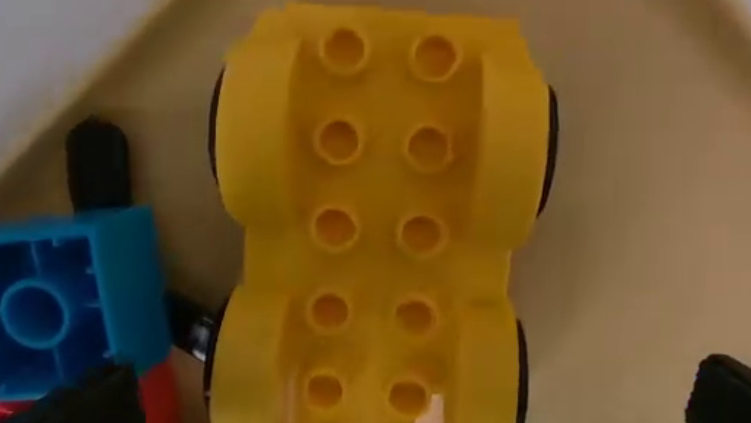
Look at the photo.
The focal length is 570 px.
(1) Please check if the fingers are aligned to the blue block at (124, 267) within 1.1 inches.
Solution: No
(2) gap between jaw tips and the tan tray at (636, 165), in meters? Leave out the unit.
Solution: 0.069
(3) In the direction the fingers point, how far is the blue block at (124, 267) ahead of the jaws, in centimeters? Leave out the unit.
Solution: 2.2
